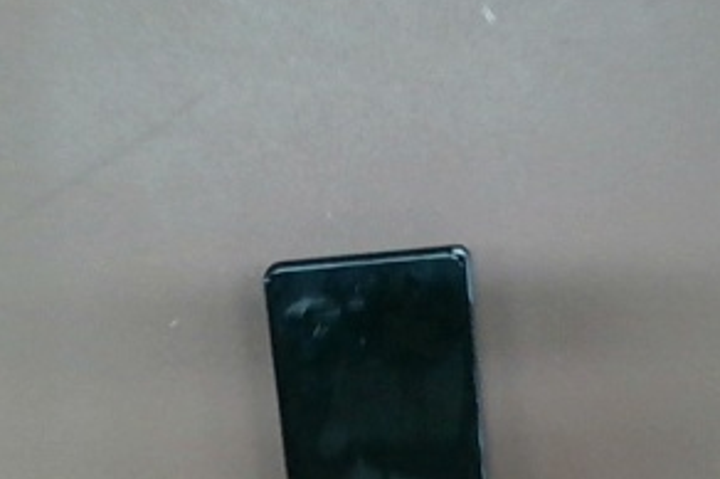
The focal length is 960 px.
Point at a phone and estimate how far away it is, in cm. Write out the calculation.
Location: (371, 332)
Endpoints: (286, 471), (482, 453)
Size in the image = sqrt((482 - 286)**2 + (471 - 453)**2) = 197 px
True size ~ 7.1 cm
Distance = focal length * true size / size in the image = 960 * 7.1 / 197 = 34.6 cm
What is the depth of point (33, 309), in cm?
34.2
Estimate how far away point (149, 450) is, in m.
0.35
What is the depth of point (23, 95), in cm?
32.5
